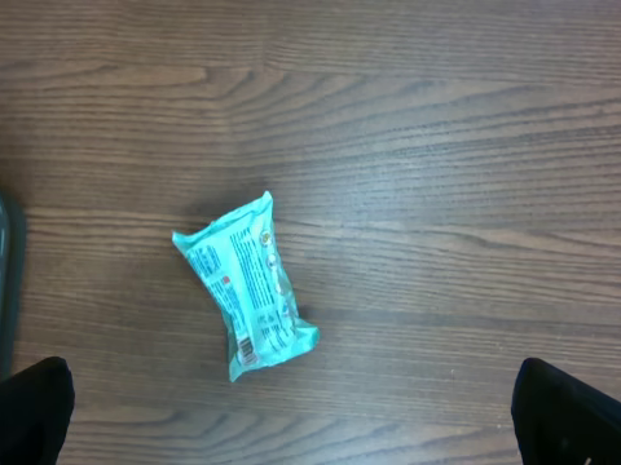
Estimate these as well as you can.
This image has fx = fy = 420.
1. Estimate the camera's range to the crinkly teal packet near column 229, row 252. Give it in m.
0.317
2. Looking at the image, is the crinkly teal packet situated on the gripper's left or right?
left
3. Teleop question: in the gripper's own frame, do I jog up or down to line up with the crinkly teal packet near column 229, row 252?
down
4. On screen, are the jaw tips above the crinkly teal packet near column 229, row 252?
no
